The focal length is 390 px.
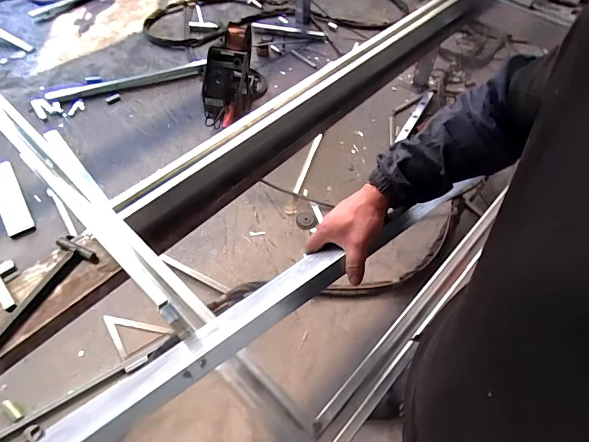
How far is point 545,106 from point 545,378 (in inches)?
8.06

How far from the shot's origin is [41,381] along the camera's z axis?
1389 millimetres

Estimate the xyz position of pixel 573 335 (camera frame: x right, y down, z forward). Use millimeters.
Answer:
(191, 78, 259)

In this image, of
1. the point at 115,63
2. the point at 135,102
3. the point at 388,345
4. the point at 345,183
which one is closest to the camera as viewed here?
the point at 388,345

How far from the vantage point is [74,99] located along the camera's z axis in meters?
2.150

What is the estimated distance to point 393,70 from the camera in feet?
4.190

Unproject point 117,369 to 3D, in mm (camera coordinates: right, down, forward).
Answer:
(-615, 513, 1361)

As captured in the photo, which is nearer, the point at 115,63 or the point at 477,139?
the point at 477,139

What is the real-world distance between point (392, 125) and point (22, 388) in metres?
1.977

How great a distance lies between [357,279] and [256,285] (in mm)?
970

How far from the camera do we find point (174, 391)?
1.669 ft

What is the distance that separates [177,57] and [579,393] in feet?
9.040

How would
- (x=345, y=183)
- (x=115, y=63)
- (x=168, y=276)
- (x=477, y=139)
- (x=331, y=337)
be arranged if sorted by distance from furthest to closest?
(x=115, y=63) > (x=345, y=183) > (x=331, y=337) > (x=168, y=276) > (x=477, y=139)

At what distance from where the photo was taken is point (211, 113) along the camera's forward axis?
1.954 metres

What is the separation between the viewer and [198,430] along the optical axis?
1226 millimetres

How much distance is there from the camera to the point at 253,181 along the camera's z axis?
3.456ft

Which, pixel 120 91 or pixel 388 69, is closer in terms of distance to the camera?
pixel 388 69

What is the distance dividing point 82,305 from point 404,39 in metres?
1.194

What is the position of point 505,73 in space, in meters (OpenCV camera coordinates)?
(0.258, -0.179, 0.463)

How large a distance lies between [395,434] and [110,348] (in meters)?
1.054

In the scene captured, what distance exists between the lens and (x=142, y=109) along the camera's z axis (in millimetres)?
2149

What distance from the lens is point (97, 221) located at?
80.4 cm

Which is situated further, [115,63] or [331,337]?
[115,63]
